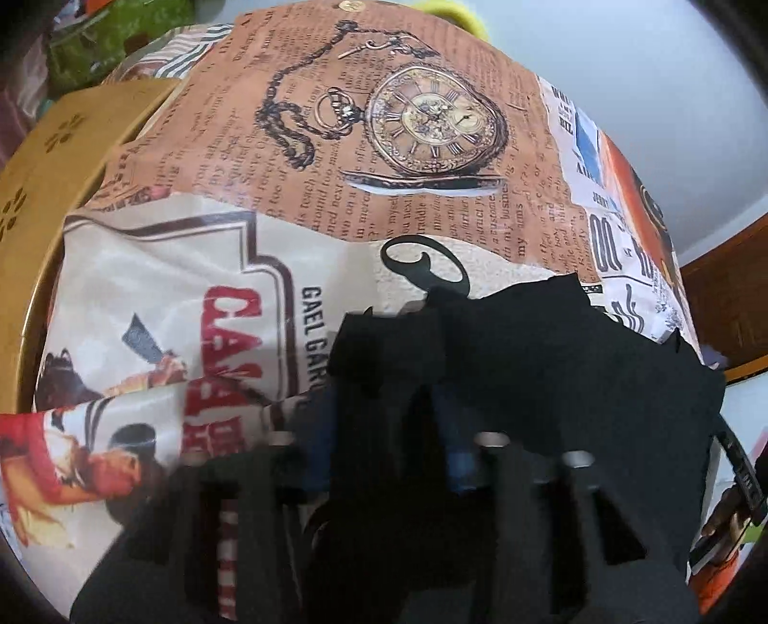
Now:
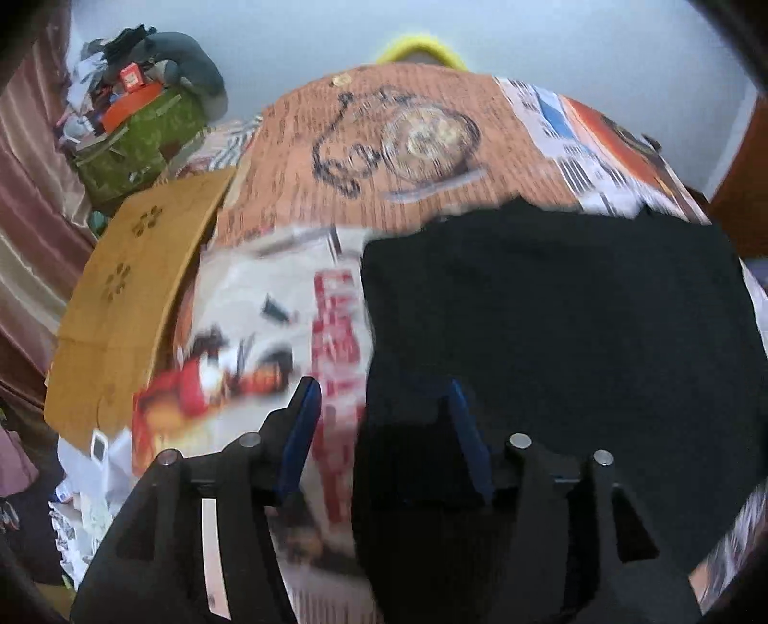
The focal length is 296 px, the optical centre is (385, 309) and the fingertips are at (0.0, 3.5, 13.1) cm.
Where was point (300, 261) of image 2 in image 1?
[192, 259]
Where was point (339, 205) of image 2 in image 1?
[275, 173]
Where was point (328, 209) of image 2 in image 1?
[257, 176]
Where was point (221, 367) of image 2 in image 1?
[66, 435]
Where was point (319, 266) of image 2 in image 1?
[217, 274]
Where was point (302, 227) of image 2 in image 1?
[209, 200]
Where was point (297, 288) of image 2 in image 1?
[177, 309]
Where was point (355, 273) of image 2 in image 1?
[266, 299]
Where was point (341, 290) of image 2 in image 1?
[239, 327]
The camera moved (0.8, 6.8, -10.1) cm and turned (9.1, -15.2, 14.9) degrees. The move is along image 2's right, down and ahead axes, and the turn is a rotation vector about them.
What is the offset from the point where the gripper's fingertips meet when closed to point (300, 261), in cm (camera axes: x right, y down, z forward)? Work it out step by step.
Same point in image 1: (192, 259)
Lens distortion: significant, but it mostly cancels in the depth
With the camera's turn undone = (192, 259) rotated by (-9.1, 15.2, -14.9) degrees = (289, 345)
Shift in y = 345 − 261 = 84 px
Pixels from centre = 345 − 309 = 36 px
Depth = (focal length × move down − pixels from centre × move ahead) ÷ shift = (296 × 6.8 − 36 × (-10.1)) ÷ 84 = (2012.8 − (-363.6)) ÷ 84 = 2376.4 ÷ 84 = 28.3 cm
Right of the camera ≈ -8.4 cm
Down from the camera ≈ -4.8 cm
Offset = (right, down, depth) − fingertips = (-8.4, -4.8, 28.3) − (0.0, 3.5, 13.1) = (-8.4, -8.3, 15.2) cm
Would the fingertips close on that exact spot? no
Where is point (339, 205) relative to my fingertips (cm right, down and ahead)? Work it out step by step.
Same point in image 1: (275, 173)
Lens distortion: significant, but it mostly cancels in the depth
With the camera's turn undone = (275, 173) rotated by (-9.1, 15.2, -14.9) degrees = (339, 252)
Shift in y = 252 − 205 = 47 px
Pixels from centre = 252 − 309 = -57 px
Depth = (focal length × move down − pixels from centre × move ahead) ÷ shift = (296 × 6.8 − (-57) × (-10.1)) ÷ 47 = (2012.8 − 575.7) ÷ 47 = 1437.1 ÷ 47 = 30.6 cm
Right of the camera ≈ -4.9 cm
Down from the camera ≈ -11.5 cm
Offset = (right, down, depth) − fingertips = (-4.9, -11.5, 30.6) − (0.0, 3.5, 13.1) = (-4.9, -15.0, 17.5) cm
Would the fingertips close on that exact spot? no
